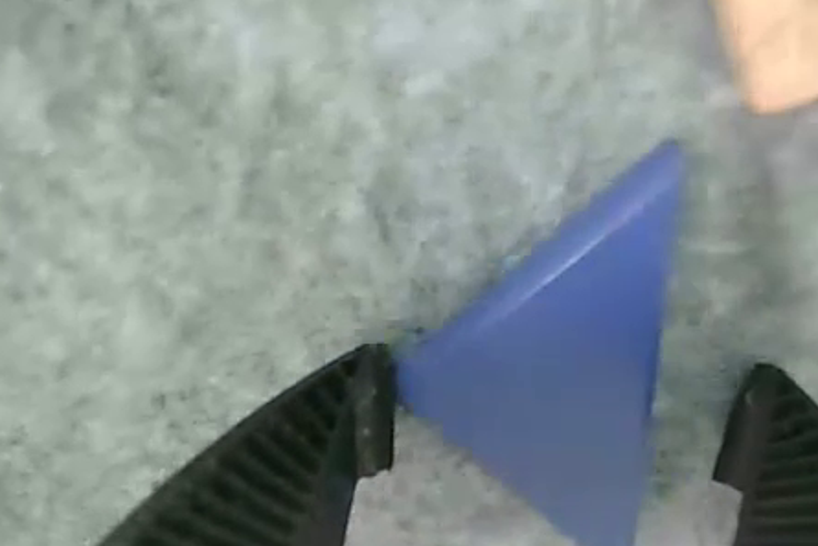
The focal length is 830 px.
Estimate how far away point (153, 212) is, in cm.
10.8
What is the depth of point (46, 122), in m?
0.10
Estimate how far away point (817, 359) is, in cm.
11.5
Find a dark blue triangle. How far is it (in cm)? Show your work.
Position in the image: (539, 379)
Edge pixels: (432, 334), (657, 359)
Apparent size = √((657 − 432)² + (359 − 334)²) = 226 px
Actual size ≈ 2.9 cm
Depth = focal length × actual size ÷ apparent size = 830 × 2.9 ÷ 226 = 10.7 cm
